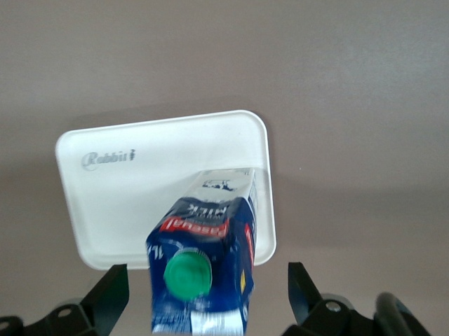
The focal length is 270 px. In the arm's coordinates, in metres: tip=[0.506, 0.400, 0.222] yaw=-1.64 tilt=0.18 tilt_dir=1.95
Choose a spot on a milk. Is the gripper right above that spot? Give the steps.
Milk: at (203, 262)
Going straight down, the gripper lands at: (215, 249)
Gap right in the image ≈ -0.007 m
Gap up in the image ≈ -0.006 m
Image right, in the arm's axes = (cos(yaw), sin(yaw)) = (cos(-1.64), sin(-1.64)) = (-0.069, -0.998)
Image up, in the arm's axes = (-sin(yaw), cos(yaw)) = (0.998, -0.069)
Move = gap right × image right + gap up × image up = -0.007 × (-0.069, -0.998) + (-0.006) × (0.998, -0.069) = (-0.006, 0.007) m
New position = tip + move = (0.506, 0.400) + (-0.006, 0.007) = (0.500, 0.407) m
Distance to move = √((-0.006)² + 0.007²) = 0.009 m
Lined up (within 0.02 m)? 0.009 < 0.02, so yes
